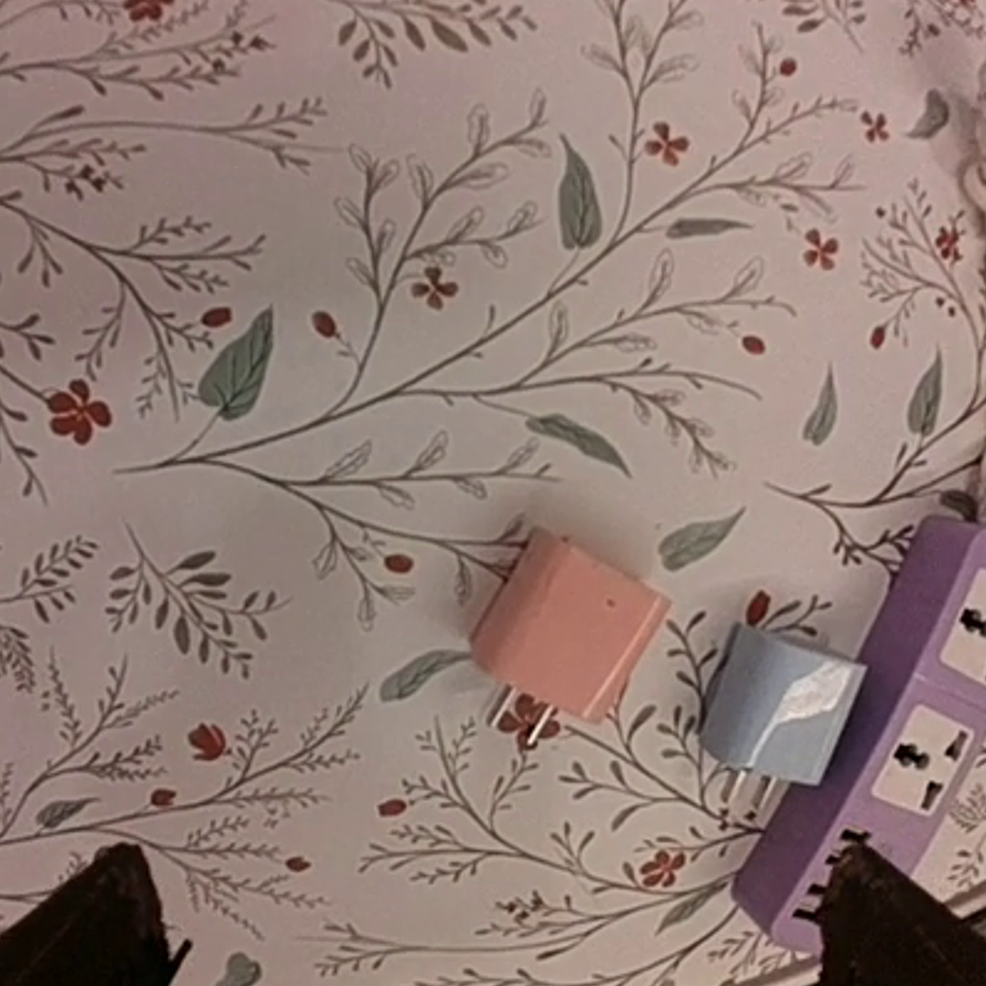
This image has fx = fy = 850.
If I tell a helper to swap the purple power strip with the pink plug, in which direction would they carry the pink plug across the image, right or left?
Options: right | left
right

Laying a cloth over one half of the frame, right or left, which half leaves the purple power strip uncovered?
Options: right | left
left

Measuring horizontal pixel position from the image's left edge, is the pink plug farther from that edge than the pale blue plastic charger block seen at (784, 694)?
Options: no | yes
no

